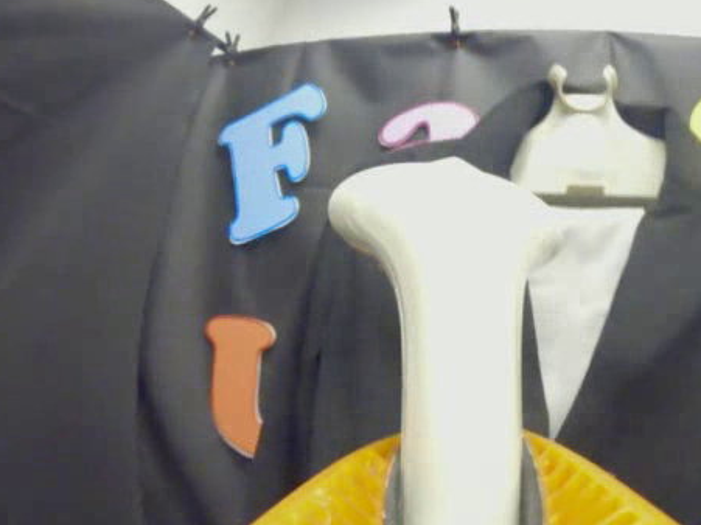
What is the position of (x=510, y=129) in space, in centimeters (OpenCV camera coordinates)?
(12.1, -11.9, 36.1)

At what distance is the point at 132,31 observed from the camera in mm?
894

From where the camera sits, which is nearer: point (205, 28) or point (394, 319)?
point (394, 319)

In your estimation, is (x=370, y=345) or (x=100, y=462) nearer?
(x=370, y=345)

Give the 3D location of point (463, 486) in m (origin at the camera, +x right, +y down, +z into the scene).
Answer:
(0.023, 0.061, 0.104)

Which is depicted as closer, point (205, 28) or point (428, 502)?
point (428, 502)

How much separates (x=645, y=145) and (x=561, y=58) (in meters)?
0.674

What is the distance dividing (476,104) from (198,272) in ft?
2.191

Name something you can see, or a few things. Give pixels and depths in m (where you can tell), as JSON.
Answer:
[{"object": "hanger", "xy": [583, 142]}, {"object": "steamer", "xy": [457, 412], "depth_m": 0.117}]

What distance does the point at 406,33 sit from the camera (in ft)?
3.361

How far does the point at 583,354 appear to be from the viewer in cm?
27.1

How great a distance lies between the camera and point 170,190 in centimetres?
101.1

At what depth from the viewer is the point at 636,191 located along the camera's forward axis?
0.311 meters

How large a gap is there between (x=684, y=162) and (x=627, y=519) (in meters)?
0.313

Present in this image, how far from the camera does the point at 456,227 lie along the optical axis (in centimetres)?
14.6

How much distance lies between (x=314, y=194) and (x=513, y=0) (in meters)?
0.960

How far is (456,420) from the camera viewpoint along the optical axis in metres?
0.116

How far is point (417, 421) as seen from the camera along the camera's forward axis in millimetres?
120
